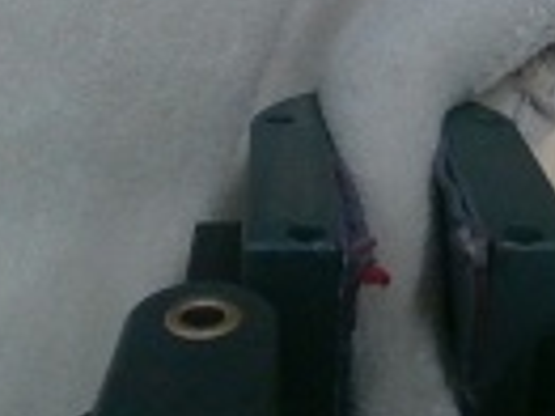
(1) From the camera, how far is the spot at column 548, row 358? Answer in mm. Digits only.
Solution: 78
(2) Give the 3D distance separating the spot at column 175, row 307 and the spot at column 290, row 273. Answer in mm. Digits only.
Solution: 10
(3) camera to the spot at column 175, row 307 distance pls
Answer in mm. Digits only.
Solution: 75
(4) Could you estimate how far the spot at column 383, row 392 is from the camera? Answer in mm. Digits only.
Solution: 89
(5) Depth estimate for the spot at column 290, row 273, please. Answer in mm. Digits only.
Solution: 79
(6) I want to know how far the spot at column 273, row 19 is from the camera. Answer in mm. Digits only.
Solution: 137
